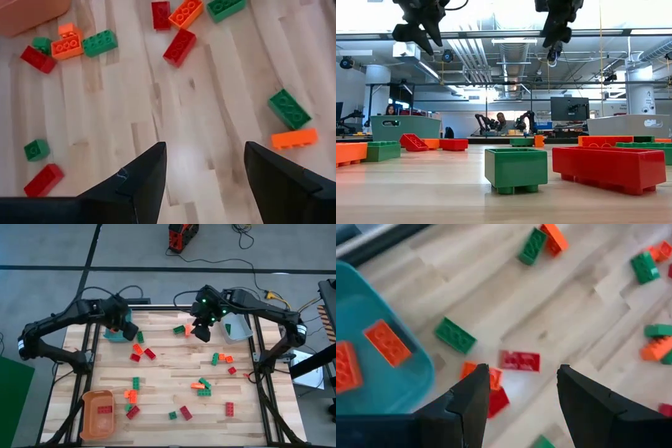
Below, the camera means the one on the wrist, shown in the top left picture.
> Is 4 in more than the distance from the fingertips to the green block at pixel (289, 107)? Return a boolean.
false
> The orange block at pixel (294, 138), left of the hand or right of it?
Confirmed: right.
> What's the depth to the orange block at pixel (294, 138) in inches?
The orange block at pixel (294, 138) sits about 12.3 in away.
